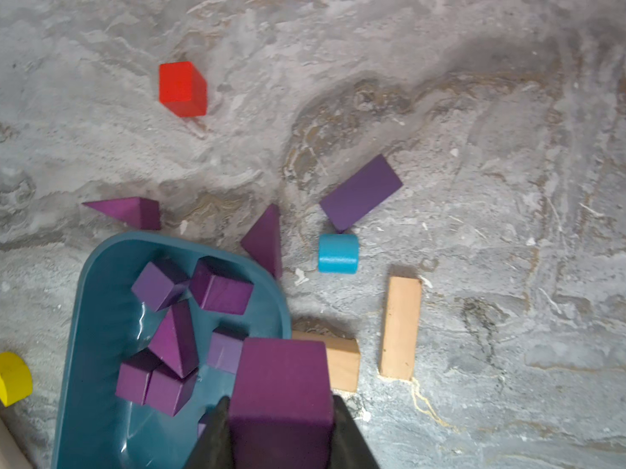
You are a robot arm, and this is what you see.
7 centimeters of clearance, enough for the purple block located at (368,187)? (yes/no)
Yes.
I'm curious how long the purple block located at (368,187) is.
6.0 centimeters.
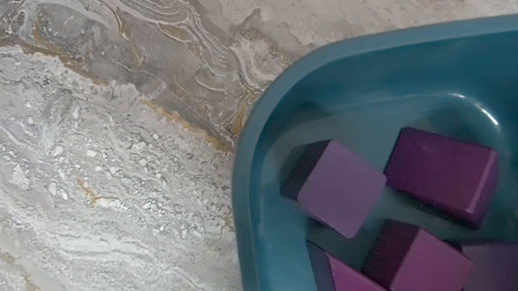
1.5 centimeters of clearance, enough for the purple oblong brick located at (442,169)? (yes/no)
No.
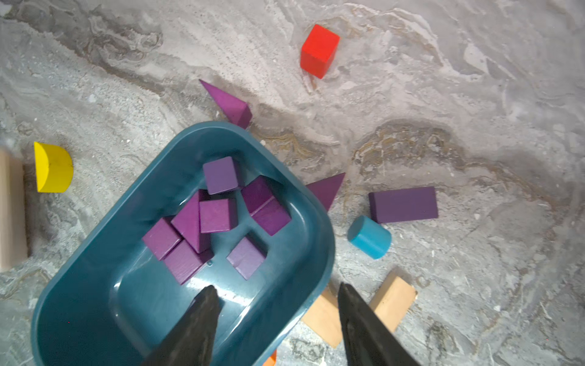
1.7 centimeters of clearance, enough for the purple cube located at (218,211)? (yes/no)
No.
